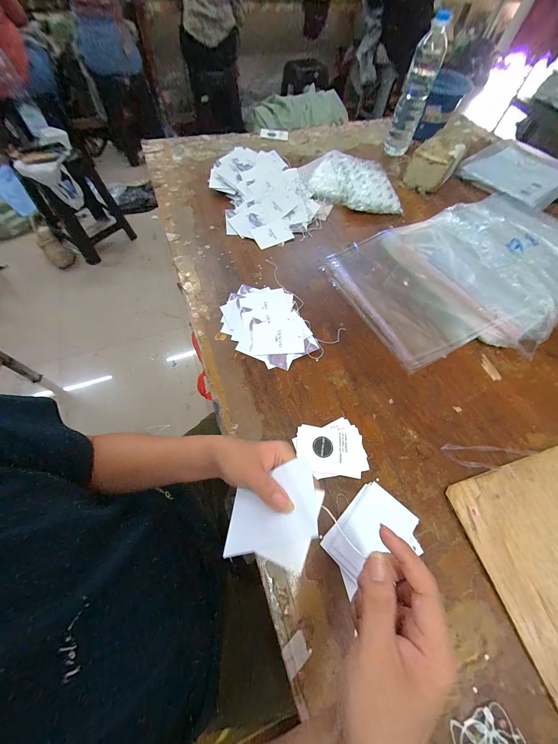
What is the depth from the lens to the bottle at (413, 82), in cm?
71.9
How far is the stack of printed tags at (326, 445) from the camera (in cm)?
38.0
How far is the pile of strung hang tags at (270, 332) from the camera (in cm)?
48.4
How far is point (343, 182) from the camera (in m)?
0.68
